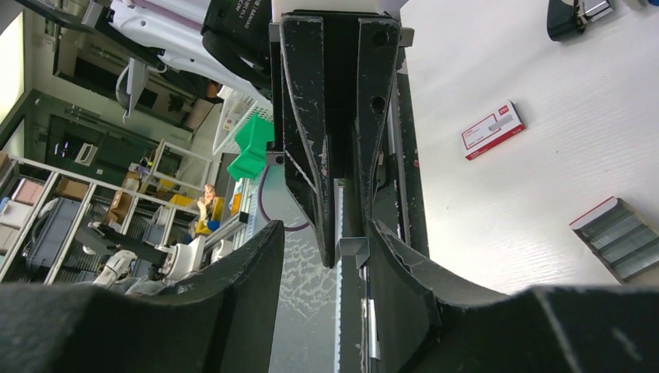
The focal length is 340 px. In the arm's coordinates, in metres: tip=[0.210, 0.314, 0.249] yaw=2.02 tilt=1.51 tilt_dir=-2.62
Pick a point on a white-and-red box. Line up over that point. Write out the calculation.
White-and-red box: pixel (500, 126)
Where the gripper would land: (354, 236)
Offset right in the image ≈ 0.019 m
Offset up in the image ≈ 0.189 m
Image right, in the arm's axes = (cos(yaw), sin(yaw)) = (cos(2.02), sin(2.02)) = (-0.434, 0.901)
Image up, in the arm's axes = (-sin(yaw), cos(yaw)) = (-0.901, -0.434)
Move = offset right × image right + offset up × image up = 0.019 × (-0.434, 0.901) + 0.189 × (-0.901, -0.434) = (-0.179, -0.065) m
Goal = tip + move = (0.210, 0.314) + (-0.179, -0.065) = (0.031, 0.249) m
Distance to move = √((-0.179)² + (-0.065)²) = 0.190 m
Already lined up (within 0.02 m)? 0.190 ≥ 0.02, so no
